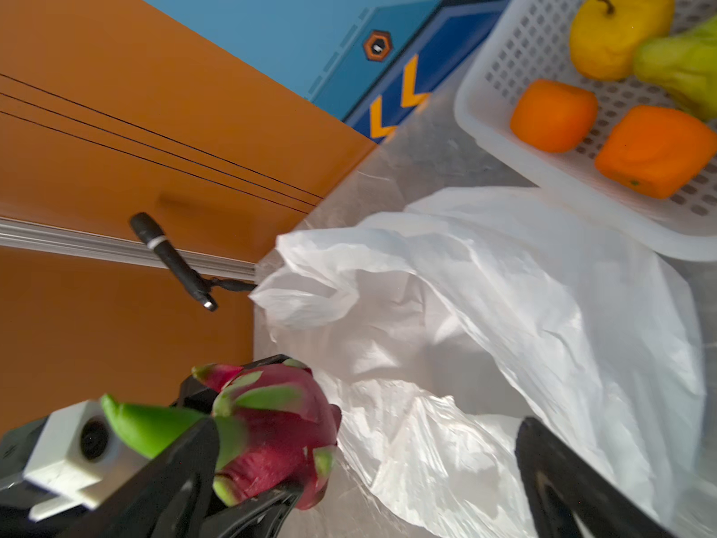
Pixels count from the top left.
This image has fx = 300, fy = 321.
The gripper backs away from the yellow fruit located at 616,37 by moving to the left.
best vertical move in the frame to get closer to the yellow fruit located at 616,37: up
